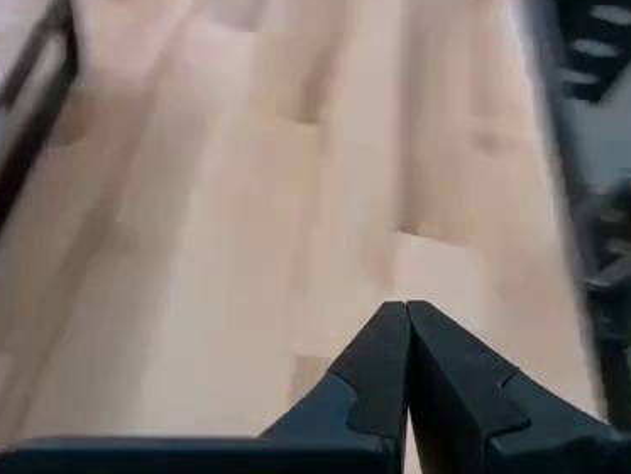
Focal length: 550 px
[request] How much farther from the viewer is pixel x=584, y=92 than pixel x=315, y=368?
[reply] 17.4 inches
[request] the camera and pixel x=93, y=51 less than 16 inches apart? (yes/no)
[reply] Yes
[request] Now find how far pixel x=183, y=153 is from pixel x=315, y=368.
[reply] 4.6 inches
[request] Estimate depth: pixel x=181, y=344.
[reply] 8.1 inches
[request] Range to pixel x=203, y=41?
[reply] 11.9 inches
[request] How far do you reckon pixel x=181, y=344 is from pixel x=202, y=231?
[reply] 2.0 inches
[request] What's the camera's distance to pixel x=183, y=153?
[reply] 10.1 inches
[request] I'd like the distance from the camera to pixel x=202, y=231.
[reply] 9.3 inches
